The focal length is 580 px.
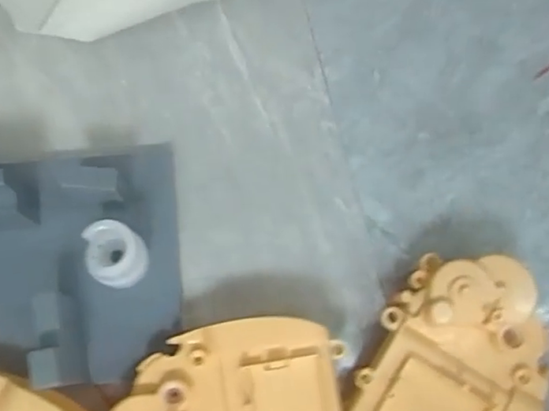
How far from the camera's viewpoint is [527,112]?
0.31 meters

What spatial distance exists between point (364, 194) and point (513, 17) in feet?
0.43

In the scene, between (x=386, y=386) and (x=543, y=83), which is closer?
(x=386, y=386)

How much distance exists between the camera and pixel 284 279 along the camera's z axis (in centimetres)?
27.8

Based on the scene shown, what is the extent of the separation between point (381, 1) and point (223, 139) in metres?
0.12

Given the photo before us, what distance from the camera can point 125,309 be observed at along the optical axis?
0.864 ft

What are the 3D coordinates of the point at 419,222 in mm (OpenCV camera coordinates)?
(72, 9, 288)

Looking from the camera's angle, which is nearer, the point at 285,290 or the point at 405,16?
the point at 285,290

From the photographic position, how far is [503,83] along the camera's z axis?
0.31 m

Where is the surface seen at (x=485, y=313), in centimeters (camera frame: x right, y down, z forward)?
(8.9, 4.6, 24.1)

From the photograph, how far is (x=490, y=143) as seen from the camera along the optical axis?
0.978ft

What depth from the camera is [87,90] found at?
11.87 inches

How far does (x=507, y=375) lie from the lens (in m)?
0.24

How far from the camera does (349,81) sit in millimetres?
306

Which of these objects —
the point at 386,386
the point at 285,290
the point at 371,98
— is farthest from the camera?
the point at 371,98

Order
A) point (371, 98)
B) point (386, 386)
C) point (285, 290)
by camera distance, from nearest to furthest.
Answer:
point (386, 386)
point (285, 290)
point (371, 98)

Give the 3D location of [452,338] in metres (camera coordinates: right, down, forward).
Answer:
(0.077, 0.058, 0.246)

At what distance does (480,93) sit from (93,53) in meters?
0.20

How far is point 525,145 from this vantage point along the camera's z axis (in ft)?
0.98

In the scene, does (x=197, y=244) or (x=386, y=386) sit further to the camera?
(x=197, y=244)

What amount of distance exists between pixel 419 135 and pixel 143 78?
0.475 ft

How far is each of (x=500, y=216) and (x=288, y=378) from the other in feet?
0.45

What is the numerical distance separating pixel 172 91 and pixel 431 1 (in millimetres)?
148
